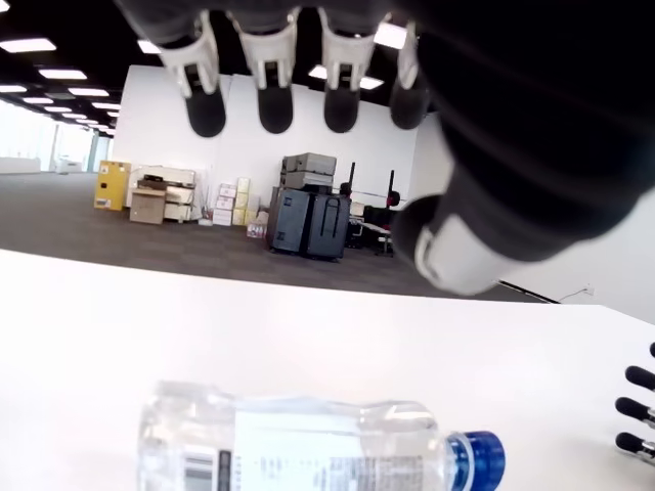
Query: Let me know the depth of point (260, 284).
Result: 541 mm
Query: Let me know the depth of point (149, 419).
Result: 116 mm
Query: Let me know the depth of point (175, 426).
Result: 115 mm
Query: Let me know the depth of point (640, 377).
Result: 209 mm
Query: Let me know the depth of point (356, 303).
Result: 530 mm
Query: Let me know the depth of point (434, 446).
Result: 129 mm
